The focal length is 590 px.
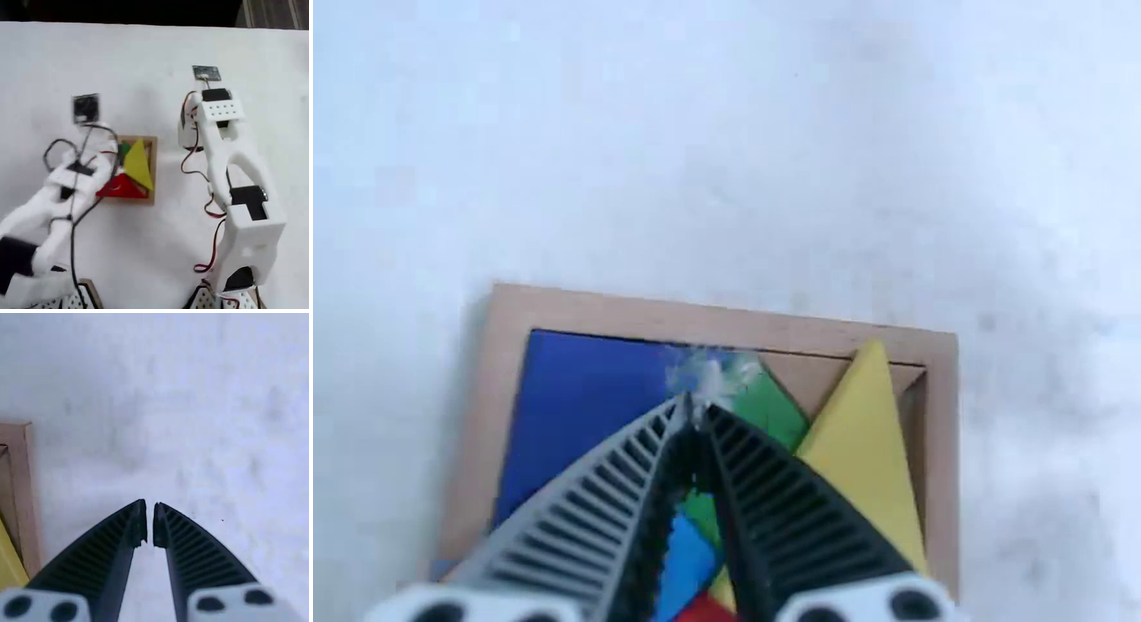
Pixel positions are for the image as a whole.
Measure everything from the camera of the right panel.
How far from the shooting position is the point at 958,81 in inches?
6.72

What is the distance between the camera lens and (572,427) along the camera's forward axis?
0.119 m

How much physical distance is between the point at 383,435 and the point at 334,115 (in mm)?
73

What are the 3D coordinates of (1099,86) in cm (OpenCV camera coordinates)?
(11.8, -6.7, 18.1)

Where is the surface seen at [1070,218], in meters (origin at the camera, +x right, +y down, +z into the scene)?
(0.101, -0.024, 0.168)

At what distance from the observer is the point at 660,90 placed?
15.2 cm

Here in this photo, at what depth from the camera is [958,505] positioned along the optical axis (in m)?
0.136

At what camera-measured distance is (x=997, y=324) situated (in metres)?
0.156

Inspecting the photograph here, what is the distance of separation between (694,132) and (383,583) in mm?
120

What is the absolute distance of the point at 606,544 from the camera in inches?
3.49

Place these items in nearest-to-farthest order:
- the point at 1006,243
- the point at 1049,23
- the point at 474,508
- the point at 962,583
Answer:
the point at 474,508 < the point at 962,583 < the point at 1006,243 < the point at 1049,23

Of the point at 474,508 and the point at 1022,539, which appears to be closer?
the point at 474,508

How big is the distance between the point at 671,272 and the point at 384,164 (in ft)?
0.224

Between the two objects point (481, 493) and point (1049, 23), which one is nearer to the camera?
point (481, 493)

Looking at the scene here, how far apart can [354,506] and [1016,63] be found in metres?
0.205

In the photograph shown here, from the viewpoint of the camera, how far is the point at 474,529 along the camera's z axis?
112 mm

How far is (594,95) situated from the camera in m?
0.147
